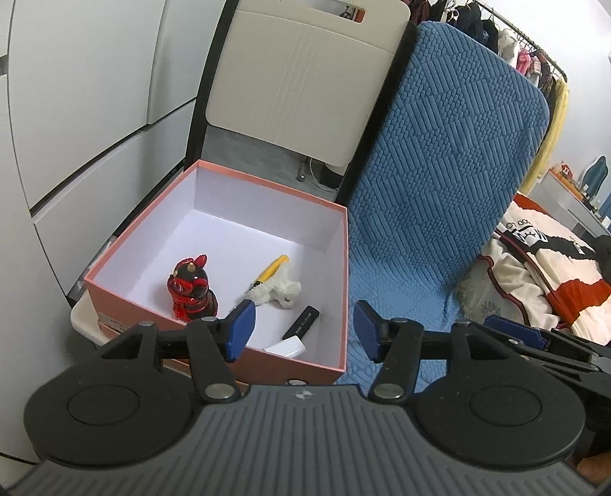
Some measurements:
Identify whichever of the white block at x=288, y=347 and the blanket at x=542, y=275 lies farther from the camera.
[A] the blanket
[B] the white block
A

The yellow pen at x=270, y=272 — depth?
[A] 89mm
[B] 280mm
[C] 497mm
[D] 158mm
C

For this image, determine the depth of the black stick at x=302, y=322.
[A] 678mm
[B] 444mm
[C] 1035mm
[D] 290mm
B

